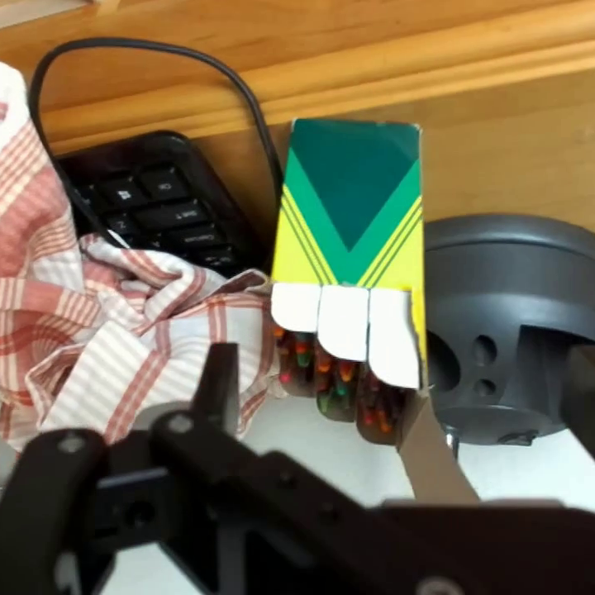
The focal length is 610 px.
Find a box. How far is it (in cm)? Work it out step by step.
Pixel: (348, 257)
Endpoints: (279, 327), (423, 305)
Size in the image = √((423 - 279)² + (327 - 305)²) = 146 px
True size ≈ 5.4 cm
Distance from the camera = focal length × true size / size in the image = 610 × 5.4 / 146 = 22.6 cm
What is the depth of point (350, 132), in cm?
26.6
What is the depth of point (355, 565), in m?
0.07
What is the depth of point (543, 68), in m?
0.24
